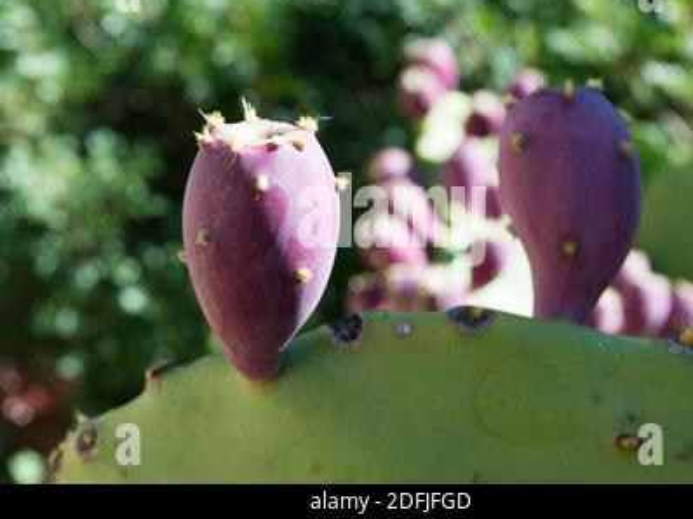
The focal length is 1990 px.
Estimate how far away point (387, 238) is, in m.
0.841
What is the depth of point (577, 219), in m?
0.550
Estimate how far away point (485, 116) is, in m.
0.884
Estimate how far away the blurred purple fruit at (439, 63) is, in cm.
100.3
